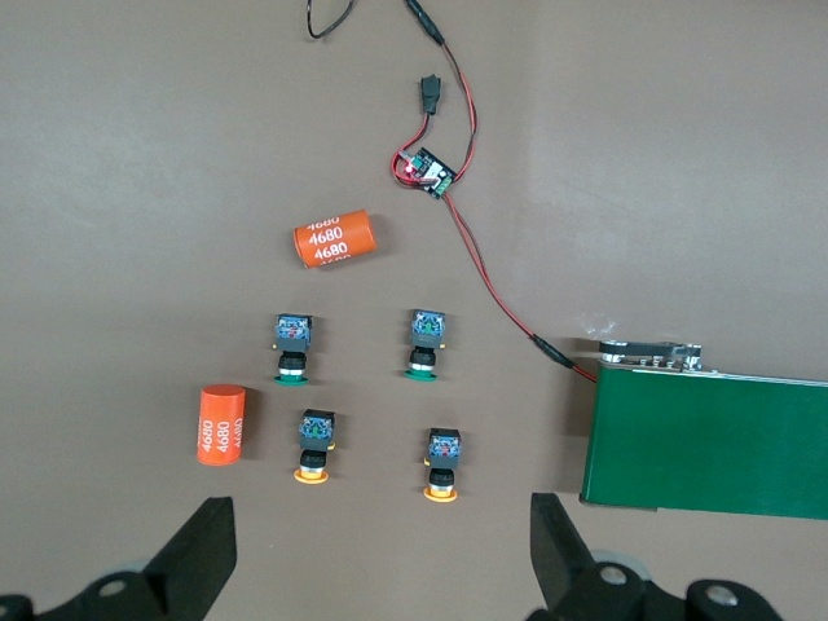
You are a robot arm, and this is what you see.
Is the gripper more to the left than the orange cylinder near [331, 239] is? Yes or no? no
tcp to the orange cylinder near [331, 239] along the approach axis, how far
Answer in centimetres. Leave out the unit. 37
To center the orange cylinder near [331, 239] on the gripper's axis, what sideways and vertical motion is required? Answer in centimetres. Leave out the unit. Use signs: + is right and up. (-8, 11)
